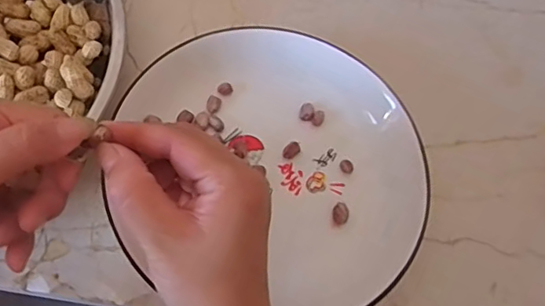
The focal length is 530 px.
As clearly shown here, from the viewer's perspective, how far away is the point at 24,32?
379 mm

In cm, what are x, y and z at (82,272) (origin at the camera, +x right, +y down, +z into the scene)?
(-12.4, 7.8, 33.5)

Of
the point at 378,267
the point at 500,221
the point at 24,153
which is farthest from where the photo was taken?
the point at 500,221

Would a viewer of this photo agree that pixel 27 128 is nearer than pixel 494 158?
Yes

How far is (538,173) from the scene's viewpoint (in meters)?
0.407

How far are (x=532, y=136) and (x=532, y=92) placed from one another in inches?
1.43

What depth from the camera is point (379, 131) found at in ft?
1.227

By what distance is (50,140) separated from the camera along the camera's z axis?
227mm

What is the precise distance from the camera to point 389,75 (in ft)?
1.412

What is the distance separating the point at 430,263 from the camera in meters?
0.371

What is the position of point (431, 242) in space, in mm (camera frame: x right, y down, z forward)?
(103, 59, 378)

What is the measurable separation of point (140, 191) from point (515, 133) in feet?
0.989

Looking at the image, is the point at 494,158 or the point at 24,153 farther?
the point at 494,158

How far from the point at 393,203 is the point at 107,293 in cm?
19.1

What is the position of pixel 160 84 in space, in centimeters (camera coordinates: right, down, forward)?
(-7.9, -4.8, 36.2)

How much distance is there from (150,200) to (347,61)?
20.1cm

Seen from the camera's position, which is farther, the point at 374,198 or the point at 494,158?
the point at 494,158

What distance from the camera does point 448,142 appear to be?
1.358 feet

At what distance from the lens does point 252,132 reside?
38.3cm

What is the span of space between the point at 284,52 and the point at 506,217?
0.619 ft

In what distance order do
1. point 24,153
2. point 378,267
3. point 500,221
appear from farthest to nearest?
1. point 500,221
2. point 378,267
3. point 24,153

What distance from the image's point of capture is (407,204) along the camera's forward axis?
352 millimetres
